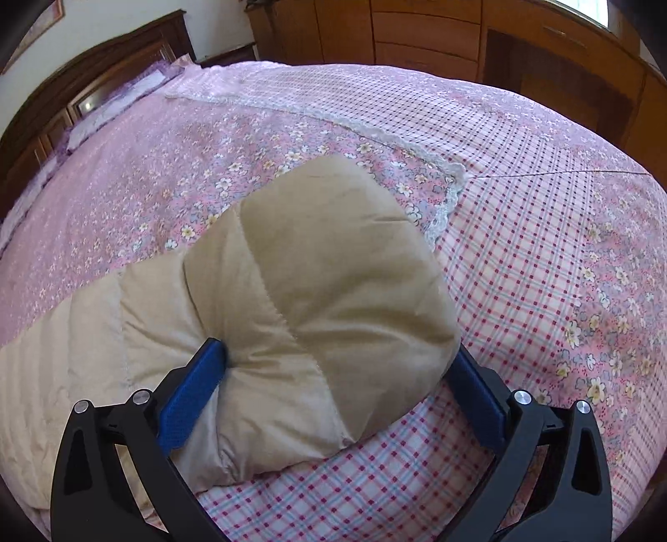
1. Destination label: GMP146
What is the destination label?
The destination label is GMP146.
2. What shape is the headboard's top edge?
The headboard's top edge is curved like an arch.
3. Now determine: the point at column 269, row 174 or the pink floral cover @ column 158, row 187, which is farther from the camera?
pink floral cover @ column 158, row 187
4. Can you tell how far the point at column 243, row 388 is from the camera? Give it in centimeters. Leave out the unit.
9
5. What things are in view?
Bed, bedding, beige padded fabric, headboard, wooden furniture, gripper
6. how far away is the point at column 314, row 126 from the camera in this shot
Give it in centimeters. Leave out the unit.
18
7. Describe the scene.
A gripper with two black fingers and blue pads is at a piece of beige padded fabric on a bed. The bed has pink and purple bedding with floral and checked patterns. A dark wooden headboard and brown wooden furniture are in the background.
